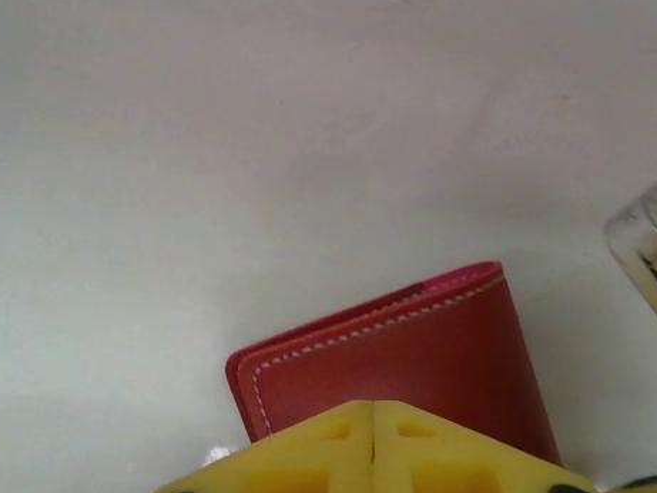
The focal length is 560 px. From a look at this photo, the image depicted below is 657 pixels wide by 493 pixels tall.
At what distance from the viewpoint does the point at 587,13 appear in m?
0.151

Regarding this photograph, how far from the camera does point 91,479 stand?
0.523 feet

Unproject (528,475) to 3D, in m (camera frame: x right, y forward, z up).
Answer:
(0.024, 0.066, -0.027)

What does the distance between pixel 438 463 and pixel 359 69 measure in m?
0.110

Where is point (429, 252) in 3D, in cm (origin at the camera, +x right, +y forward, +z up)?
(2.8, 15.6, -0.2)

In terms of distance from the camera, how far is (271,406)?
140 mm

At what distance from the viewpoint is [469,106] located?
15.3cm

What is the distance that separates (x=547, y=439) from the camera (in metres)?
0.155

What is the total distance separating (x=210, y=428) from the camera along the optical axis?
159 mm

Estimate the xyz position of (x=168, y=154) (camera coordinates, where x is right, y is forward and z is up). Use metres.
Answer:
(-0.042, 0.152, 0.025)

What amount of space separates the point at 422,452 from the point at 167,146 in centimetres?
11.0

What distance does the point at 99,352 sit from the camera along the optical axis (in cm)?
15.6

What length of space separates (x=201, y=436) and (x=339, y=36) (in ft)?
0.381

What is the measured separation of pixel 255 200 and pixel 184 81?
0.037 meters

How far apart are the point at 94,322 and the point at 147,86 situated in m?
0.065

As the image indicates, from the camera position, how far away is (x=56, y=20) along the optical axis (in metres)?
0.148

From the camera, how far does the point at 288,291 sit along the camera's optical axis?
0.512 ft

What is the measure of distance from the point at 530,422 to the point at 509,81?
0.094 metres
